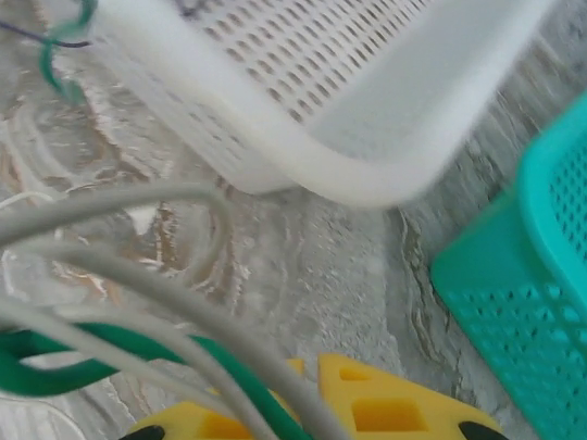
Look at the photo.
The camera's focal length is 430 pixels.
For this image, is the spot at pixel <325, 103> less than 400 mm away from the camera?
Yes.
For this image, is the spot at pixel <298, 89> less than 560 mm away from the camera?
Yes.
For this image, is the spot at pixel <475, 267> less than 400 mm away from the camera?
Yes.
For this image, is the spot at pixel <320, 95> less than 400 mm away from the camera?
Yes.
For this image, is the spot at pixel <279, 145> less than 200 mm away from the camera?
Yes.
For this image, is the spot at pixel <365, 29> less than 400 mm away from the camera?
Yes.
